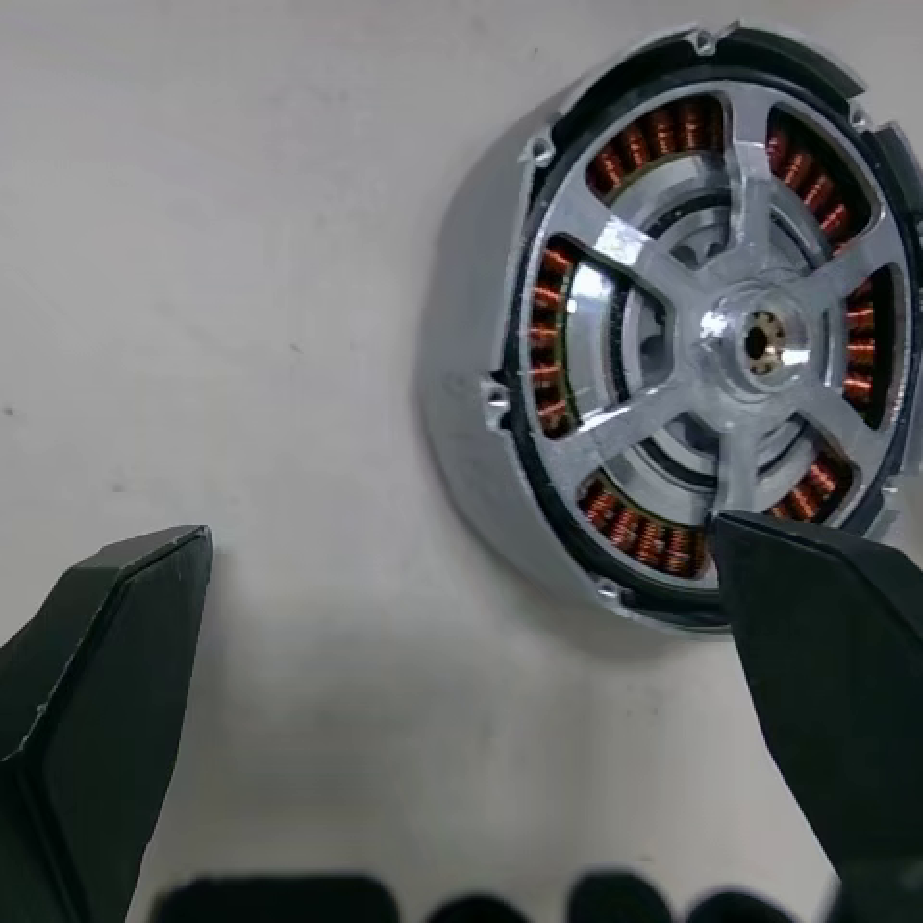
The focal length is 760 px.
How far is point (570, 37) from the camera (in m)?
0.131
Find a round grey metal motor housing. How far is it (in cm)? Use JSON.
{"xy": [689, 325], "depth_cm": 11.5}
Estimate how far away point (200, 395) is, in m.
0.111
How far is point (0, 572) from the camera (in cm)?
10.2
